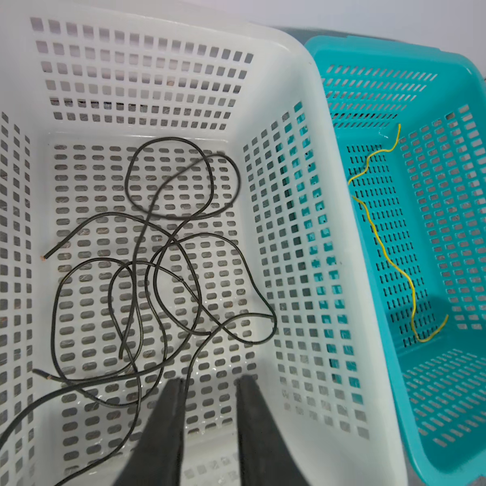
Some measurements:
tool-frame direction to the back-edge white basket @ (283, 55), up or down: Up.
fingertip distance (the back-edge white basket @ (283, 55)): 24.2 cm.
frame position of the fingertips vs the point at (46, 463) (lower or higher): Higher.
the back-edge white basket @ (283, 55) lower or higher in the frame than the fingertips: Higher.
